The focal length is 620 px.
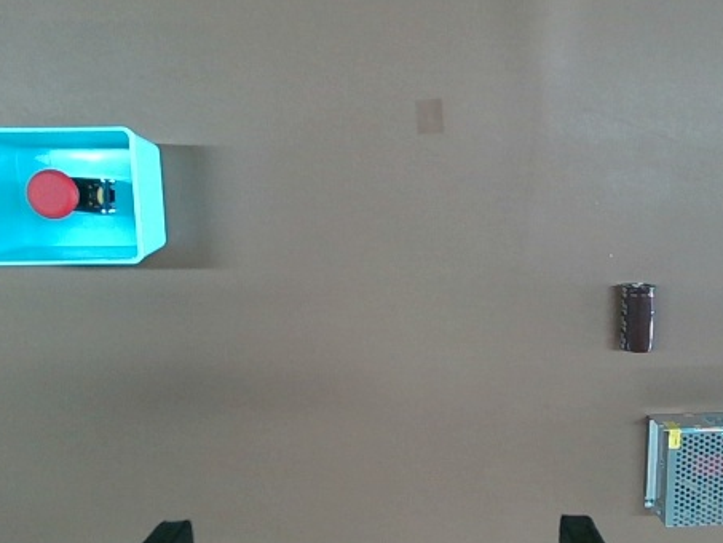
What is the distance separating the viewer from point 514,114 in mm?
552

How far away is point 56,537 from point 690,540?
0.642m

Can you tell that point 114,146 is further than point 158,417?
No

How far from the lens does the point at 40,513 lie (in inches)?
24.95

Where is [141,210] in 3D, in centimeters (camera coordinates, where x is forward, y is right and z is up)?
(52.7, -17.9, 5.0)

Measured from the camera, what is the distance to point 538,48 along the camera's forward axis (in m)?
0.544

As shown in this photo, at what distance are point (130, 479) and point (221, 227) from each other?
10.54 inches

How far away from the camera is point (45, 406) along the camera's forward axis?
61.9cm

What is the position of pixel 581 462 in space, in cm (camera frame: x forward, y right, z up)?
(58.6, 21.8, -18.9)

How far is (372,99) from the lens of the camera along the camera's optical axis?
0.561m

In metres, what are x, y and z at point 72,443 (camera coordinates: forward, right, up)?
(0.622, -0.280, -0.168)

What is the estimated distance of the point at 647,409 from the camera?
1.886 feet

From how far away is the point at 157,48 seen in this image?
0.570 metres

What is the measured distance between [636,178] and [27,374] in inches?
23.72

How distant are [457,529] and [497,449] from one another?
0.306 ft

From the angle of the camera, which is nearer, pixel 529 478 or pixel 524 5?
pixel 524 5

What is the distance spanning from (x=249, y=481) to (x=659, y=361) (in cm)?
41.8

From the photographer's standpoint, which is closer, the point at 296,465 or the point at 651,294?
the point at 651,294

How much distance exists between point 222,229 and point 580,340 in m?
0.351

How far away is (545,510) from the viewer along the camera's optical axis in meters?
0.595

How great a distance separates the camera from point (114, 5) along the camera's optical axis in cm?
56.8
